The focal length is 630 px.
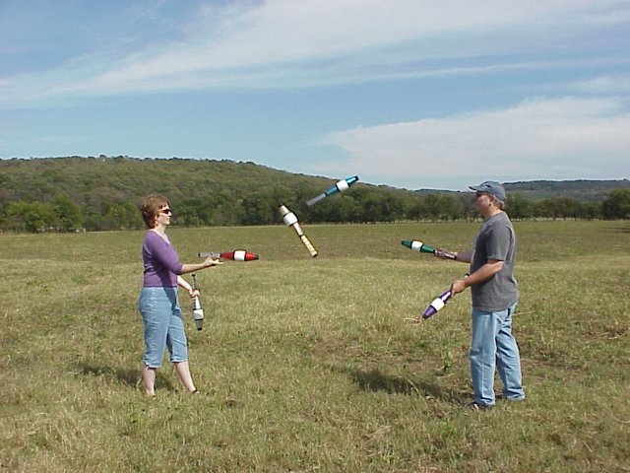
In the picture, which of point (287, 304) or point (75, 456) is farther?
point (287, 304)

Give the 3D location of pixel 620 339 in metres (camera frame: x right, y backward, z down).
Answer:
(4.34, -8.92, 1.46)

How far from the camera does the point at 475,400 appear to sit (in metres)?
6.31

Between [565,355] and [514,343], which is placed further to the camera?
[565,355]

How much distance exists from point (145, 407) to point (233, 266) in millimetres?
18709

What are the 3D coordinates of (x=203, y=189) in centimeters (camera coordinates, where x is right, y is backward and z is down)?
(-1359, -7644, -569)

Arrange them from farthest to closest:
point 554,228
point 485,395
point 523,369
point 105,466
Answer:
point 554,228 → point 523,369 → point 485,395 → point 105,466

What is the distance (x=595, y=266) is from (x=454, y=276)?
820 centimetres

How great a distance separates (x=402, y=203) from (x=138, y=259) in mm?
20278

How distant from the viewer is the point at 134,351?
949cm

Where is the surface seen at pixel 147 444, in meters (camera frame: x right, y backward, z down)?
(-1.48, -5.55, 1.84)

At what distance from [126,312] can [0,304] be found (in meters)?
3.60

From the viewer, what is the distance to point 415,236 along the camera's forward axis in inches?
2339

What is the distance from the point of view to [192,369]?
8023mm

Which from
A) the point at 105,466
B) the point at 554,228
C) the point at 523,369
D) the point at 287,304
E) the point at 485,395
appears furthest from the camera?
the point at 554,228

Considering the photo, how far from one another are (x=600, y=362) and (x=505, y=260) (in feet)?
9.16

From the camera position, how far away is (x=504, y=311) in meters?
6.32

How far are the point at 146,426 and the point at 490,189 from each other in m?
4.06

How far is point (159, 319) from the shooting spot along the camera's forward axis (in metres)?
6.84

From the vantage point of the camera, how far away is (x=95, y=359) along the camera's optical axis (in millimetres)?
8961

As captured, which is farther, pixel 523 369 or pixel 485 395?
pixel 523 369

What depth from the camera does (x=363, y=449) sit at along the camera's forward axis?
17.5 feet

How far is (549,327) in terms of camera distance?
9719 millimetres
